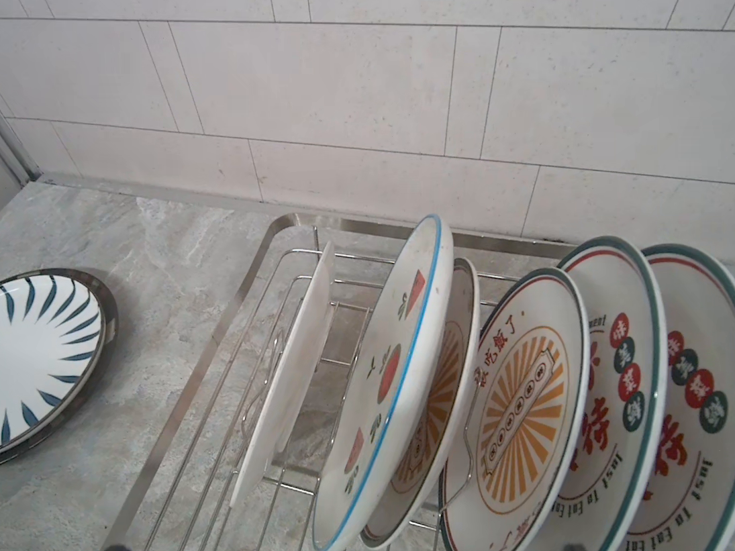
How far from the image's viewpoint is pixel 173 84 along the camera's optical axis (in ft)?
1.749

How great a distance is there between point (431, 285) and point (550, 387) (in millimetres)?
103

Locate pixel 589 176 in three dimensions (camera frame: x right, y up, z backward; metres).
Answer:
(0.221, 0.090, -0.487)

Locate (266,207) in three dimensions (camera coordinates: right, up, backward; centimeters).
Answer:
(-13.7, 7.9, -59.2)

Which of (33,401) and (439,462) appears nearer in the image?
(439,462)

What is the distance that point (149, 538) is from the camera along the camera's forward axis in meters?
0.328

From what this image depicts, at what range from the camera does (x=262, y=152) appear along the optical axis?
569mm

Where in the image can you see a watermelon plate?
(388,382)

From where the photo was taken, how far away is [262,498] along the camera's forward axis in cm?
35.3

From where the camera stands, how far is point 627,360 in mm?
238

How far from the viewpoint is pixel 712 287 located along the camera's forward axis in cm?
22.6

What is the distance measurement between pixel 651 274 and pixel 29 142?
0.798 meters

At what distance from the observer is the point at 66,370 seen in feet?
1.354

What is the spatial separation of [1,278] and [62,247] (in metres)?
0.077

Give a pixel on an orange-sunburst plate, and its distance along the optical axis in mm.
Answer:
[521, 410], 283 mm

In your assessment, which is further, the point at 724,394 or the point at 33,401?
the point at 33,401

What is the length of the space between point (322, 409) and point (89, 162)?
529mm

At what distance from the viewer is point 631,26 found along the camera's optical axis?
0.394 meters
